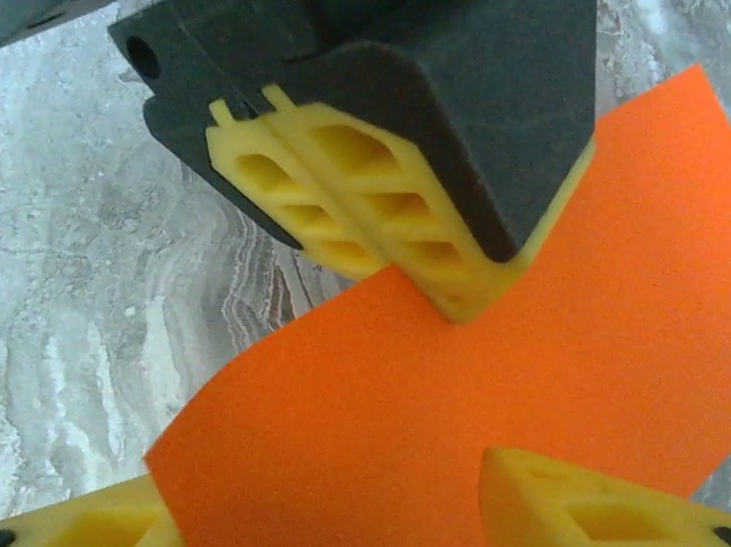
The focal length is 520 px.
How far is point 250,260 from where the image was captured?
14.2cm

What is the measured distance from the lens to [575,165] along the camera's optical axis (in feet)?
0.27

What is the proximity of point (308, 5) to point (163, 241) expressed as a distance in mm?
105

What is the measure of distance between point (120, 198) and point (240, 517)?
3.93 inches

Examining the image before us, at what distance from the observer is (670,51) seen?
202mm

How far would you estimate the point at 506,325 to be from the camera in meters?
0.10

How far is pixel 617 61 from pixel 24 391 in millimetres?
218

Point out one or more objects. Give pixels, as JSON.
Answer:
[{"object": "paper", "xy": [462, 399]}]

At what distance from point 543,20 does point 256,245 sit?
0.10 meters

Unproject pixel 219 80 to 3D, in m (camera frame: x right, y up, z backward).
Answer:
(-0.019, 0.025, -0.066)

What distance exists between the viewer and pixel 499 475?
83 mm

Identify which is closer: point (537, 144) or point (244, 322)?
point (537, 144)

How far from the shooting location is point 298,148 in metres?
0.07

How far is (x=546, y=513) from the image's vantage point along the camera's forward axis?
0.07 meters

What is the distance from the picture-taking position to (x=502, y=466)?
82 millimetres

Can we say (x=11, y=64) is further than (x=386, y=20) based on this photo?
Yes

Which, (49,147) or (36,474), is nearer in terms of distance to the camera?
(36,474)

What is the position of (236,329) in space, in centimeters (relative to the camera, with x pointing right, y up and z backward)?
(-3.4, -1.5, -13.5)
